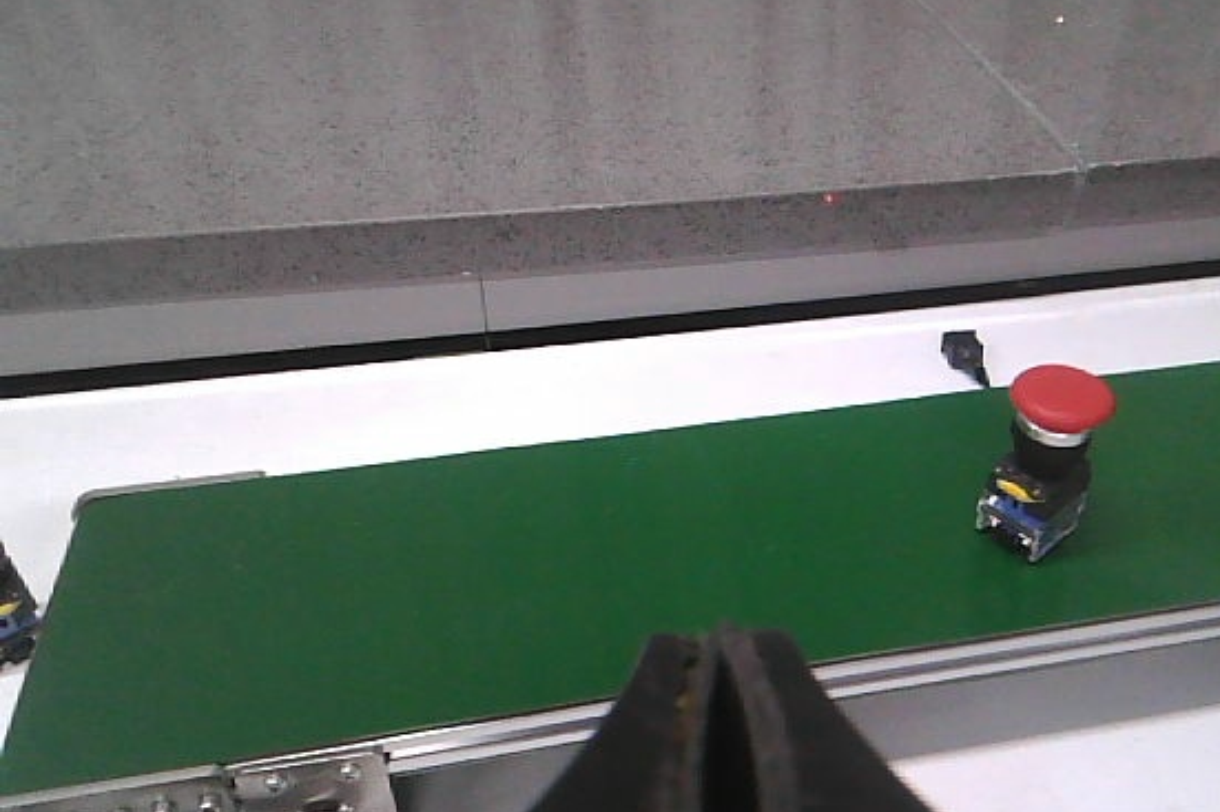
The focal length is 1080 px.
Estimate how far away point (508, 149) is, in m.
0.67
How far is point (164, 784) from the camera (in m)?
0.36
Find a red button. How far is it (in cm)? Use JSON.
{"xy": [1059, 399], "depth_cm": 40.5}
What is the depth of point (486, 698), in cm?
39.5
